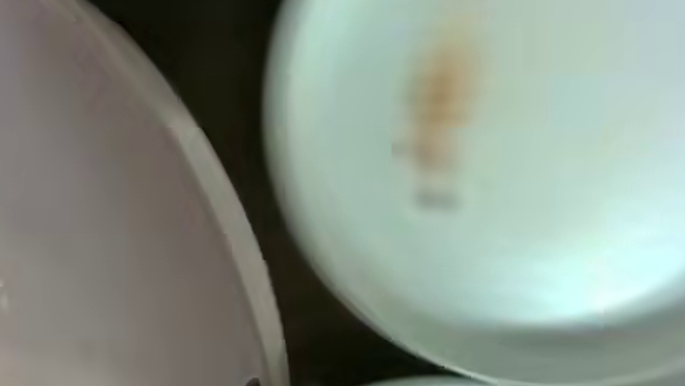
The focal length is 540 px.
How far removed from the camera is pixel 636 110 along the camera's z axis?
195 mm

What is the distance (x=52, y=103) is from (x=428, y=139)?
5.21 inches

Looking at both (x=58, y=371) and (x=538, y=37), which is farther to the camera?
(x=538, y=37)

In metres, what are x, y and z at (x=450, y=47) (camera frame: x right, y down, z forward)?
(0.037, -0.052, 0.198)

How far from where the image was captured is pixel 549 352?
7.86 inches

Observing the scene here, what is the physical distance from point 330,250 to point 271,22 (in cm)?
9.1

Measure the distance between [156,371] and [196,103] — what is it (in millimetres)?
125

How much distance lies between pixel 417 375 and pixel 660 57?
14.0 centimetres

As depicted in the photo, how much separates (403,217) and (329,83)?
0.057 m

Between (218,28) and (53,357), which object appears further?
(218,28)

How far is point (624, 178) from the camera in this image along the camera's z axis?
0.649 ft

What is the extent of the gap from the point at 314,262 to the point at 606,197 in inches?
4.19

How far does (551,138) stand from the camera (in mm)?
199

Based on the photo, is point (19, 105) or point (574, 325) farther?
point (574, 325)

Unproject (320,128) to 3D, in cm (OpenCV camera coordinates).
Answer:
(-0.8, -2.3, 19.6)

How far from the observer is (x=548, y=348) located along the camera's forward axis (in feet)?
0.658

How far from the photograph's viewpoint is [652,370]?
0.629ft

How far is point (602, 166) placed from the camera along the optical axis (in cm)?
19.8

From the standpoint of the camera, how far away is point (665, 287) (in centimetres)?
19.8

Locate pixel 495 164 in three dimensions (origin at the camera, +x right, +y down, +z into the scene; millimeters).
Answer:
(54, -10, 202)

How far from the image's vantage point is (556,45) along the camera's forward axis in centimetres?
19.6
